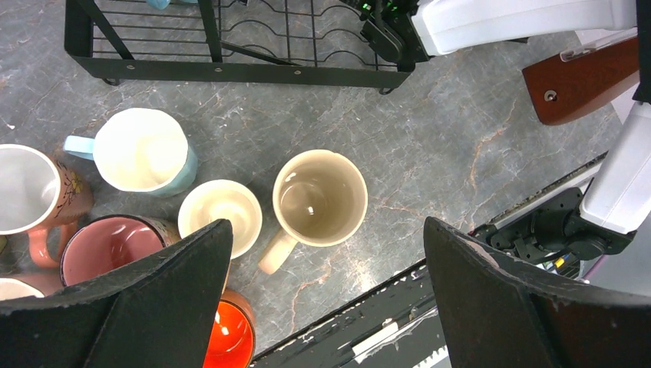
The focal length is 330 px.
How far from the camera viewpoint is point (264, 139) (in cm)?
45.2

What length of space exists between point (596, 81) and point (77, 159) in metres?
0.698

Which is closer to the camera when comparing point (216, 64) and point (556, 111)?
point (216, 64)

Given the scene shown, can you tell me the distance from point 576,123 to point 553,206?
0.170 metres

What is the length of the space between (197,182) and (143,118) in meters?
0.122

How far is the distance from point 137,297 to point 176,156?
0.375 metres

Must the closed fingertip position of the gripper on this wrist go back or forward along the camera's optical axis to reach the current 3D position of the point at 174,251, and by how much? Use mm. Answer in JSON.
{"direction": "back", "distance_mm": 44}

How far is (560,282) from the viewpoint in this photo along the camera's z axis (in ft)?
0.261

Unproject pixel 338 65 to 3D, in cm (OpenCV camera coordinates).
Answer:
(1.2, -17.6, 48.6)

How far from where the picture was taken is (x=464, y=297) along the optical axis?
4.10 inches

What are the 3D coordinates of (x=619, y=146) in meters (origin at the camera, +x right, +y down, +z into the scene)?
(0.278, -0.038, 0.316)

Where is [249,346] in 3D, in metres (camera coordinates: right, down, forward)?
(-0.084, 0.167, 0.342)

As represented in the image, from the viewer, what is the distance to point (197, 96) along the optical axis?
43.9cm

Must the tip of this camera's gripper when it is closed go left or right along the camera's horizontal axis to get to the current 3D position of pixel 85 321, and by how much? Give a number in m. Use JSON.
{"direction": "left", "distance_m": 0.043}

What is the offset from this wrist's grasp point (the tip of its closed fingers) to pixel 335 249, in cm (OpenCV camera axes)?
(0.9, 6.9, 30.4)

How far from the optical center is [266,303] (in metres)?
0.425

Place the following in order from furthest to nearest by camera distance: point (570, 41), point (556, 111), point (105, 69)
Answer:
1. point (570, 41)
2. point (556, 111)
3. point (105, 69)

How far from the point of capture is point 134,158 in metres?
0.382

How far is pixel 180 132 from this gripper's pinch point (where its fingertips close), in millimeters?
238

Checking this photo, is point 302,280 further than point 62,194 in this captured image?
Yes

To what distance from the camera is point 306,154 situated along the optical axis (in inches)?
12.52

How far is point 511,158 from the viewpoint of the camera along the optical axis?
0.537m

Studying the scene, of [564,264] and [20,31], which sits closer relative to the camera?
[20,31]

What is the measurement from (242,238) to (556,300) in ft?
1.223

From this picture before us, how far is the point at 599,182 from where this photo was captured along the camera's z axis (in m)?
0.354

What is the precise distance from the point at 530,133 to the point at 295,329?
483 millimetres

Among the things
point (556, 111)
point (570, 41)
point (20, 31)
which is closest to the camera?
point (20, 31)
